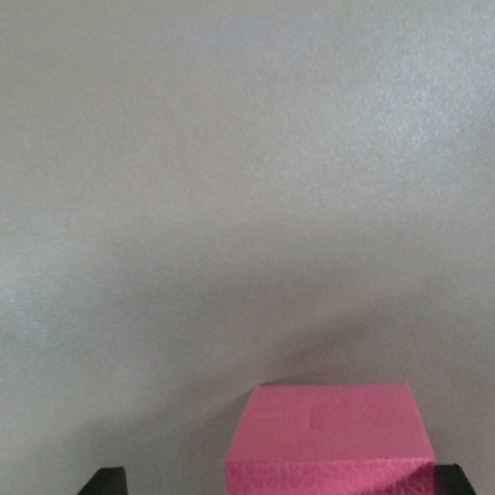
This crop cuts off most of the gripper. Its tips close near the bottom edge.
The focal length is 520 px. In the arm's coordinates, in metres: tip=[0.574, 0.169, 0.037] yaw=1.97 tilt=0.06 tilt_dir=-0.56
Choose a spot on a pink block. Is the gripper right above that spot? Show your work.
Pink block: at (330, 463)
Where the gripper would land: (282, 472)
Offset right in the image ≈ 0.015 m
Offset up in the image ≈ 0.013 m
Image right, in the arm's axes = (cos(yaw), sin(yaw)) = (cos(1.97), sin(1.97)) = (-0.389, 0.921)
Image up, in the arm's axes = (-sin(yaw), cos(yaw)) = (-0.921, -0.389)
Move = offset right × image right + offset up × image up = 0.015 × (-0.389, 0.921) + 0.013 × (-0.921, -0.389) = (-0.018, 0.009) m
Goal = tip + move = (0.574, 0.169) + (-0.018, 0.009) = (0.556, 0.178) m
Length of the move = √((-0.018)² + 0.009²) = 0.02012 m
Lined up (within 0.02 m)? 0.02012 ≥ 0.02, so no
